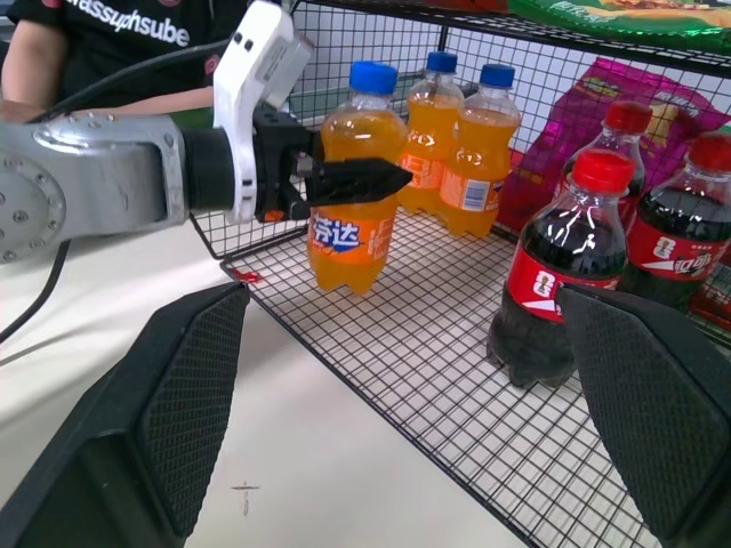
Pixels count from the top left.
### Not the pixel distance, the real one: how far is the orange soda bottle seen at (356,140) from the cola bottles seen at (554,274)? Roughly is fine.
About 15 centimetres.

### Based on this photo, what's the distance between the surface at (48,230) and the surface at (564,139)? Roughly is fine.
About 46 centimetres.

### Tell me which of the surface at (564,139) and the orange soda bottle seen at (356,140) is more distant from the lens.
The surface at (564,139).

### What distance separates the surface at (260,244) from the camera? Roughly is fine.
About 42 centimetres.

